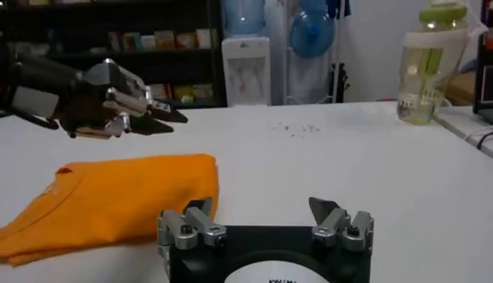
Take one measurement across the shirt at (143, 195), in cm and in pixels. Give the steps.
Actual size ≈ 29.5 cm
Opposite edges: (12, 220), (218, 181)
Size in pixels = sqrt((218 - 12)^2 + (220 - 181)^2) = 210 px
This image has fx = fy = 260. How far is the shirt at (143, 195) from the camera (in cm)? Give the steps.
Distance = focal length * actual size / size in pixels = 260 * 29.5 / 210 = 36.5 cm
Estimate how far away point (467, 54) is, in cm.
178.2
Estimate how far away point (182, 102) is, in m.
1.86
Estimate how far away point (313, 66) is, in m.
1.92
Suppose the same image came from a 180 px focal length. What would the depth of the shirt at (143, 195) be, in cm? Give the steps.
Distance = focal length * actual size / size in pixels = 180 * 29.5 / 210 = 25.3 cm
